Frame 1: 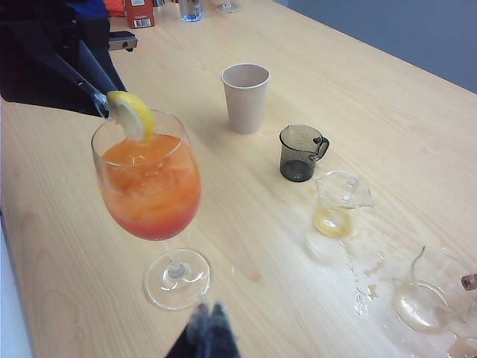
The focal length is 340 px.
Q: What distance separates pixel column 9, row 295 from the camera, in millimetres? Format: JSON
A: {"estimate_mm": 364}
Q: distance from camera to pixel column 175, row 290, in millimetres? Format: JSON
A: {"estimate_mm": 368}
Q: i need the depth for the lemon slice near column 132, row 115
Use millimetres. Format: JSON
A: {"estimate_mm": 247}
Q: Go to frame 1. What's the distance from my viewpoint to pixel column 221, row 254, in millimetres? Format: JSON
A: {"estimate_mm": 401}
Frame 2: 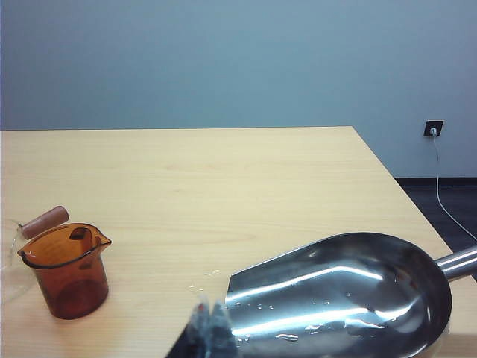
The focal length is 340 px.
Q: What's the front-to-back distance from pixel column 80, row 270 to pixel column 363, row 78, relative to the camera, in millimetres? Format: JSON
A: {"estimate_mm": 1385}
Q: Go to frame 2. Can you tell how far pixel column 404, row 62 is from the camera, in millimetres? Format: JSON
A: {"estimate_mm": 1627}
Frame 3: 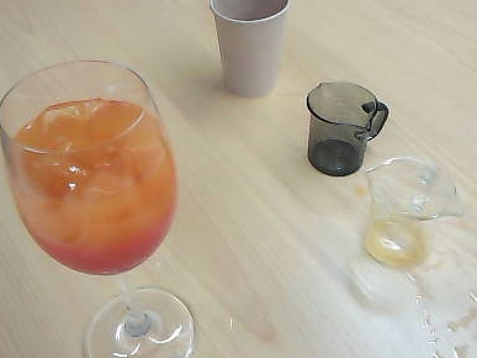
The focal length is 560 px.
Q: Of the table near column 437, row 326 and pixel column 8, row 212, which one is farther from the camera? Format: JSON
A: {"estimate": "pixel column 8, row 212"}
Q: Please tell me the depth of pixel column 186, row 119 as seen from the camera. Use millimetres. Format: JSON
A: {"estimate_mm": 544}
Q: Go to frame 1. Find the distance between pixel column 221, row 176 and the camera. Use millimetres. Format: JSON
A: {"estimate_mm": 494}
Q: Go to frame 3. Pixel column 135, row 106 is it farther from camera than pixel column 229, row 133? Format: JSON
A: {"estimate": false}
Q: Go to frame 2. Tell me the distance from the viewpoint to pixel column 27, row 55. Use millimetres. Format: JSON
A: {"estimate_mm": 1449}
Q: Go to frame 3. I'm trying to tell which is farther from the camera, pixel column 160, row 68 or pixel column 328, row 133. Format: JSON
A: {"estimate": "pixel column 160, row 68"}
